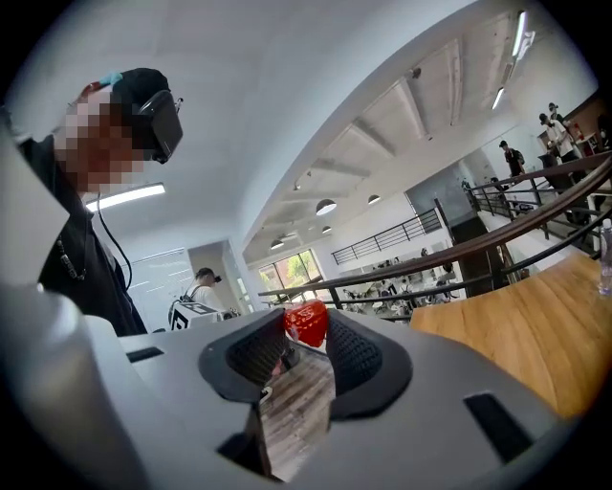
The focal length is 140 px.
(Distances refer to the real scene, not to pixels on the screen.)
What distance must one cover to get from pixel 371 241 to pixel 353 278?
5.684 meters

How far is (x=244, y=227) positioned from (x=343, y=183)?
3980 millimetres

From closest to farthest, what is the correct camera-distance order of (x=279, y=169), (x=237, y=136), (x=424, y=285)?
(x=279, y=169) < (x=237, y=136) < (x=424, y=285)

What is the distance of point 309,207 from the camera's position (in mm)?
5572

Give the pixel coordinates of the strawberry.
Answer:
[306, 322]

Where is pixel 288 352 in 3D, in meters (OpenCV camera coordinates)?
(-0.285, 1.637, 1.806)

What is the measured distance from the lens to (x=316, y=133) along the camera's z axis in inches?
35.55

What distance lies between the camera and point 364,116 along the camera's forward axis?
2.636 m

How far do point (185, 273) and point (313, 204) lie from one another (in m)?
4.616

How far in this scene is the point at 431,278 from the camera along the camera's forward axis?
190.25 inches

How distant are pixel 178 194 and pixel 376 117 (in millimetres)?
4707

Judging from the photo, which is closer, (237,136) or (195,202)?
(237,136)

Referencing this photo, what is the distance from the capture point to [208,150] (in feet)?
6.106

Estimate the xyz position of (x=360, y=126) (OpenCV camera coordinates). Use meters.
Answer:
(1.319, -2.833, 2.921)

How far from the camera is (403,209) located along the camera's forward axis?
16.318ft

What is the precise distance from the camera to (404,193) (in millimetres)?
4771

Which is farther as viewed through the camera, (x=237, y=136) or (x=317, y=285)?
(x=237, y=136)

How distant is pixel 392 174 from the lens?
4830mm
